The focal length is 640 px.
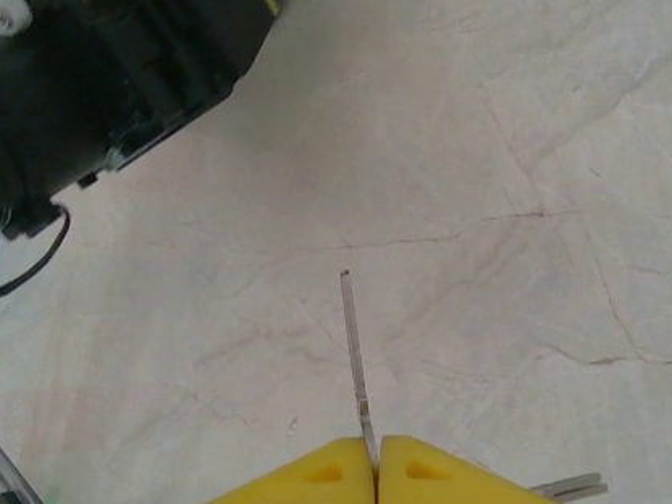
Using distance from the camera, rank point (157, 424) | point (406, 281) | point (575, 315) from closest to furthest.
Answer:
1. point (575, 315)
2. point (406, 281)
3. point (157, 424)

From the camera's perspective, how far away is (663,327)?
7.28 inches

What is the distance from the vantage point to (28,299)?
598mm

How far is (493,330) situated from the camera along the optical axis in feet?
0.750

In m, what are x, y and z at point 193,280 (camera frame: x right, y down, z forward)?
(-0.085, 0.017, 0.386)

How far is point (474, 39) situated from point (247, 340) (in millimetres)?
189

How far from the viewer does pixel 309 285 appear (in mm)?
306

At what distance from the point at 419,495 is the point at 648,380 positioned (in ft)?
0.468

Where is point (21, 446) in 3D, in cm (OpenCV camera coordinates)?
(-27.7, 17.2, 57.5)

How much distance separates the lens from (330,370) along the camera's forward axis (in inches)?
11.43

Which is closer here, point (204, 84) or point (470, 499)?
point (470, 499)

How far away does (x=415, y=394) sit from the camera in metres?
0.253

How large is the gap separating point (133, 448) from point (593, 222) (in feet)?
1.105

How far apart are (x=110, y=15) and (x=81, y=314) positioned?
33.2 cm

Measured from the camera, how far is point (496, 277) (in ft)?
0.752

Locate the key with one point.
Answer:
(354, 362)

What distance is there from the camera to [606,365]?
0.197 metres

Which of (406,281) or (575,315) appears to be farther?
(406,281)
